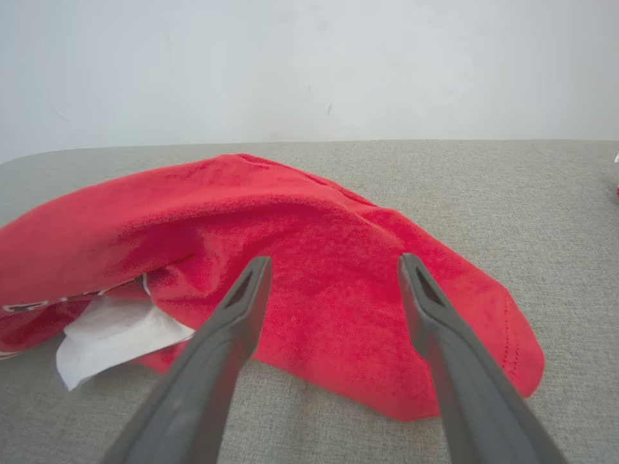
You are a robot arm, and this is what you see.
Q: When you look at this photo, can you tell me which of the two, the spot at pixel (124,396) or the spot at pixel (176,78), is positioned farther away from the camera that took it?
A: The spot at pixel (176,78), by depth.
Q: How long would a straight line from the spot at pixel (176,78) to the spot at pixel (605,236) be, in meters?
A: 0.676 m or so.
Q: Is the spot at pixel (443,343) at less than 0.03 m from the camera? Yes or no?
A: no
Q: Is the spot at pixel (605,236) further away from the camera than the spot at pixel (368,87)? Yes or no?
A: no
Q: From where this photo was taken, how far away is the spot at pixel (489,208), in meters?
A: It's 0.254 m away.
Q: At what distance from the camera does the spot at pixel (153,301) appear, in meters?
A: 0.186 m or so.
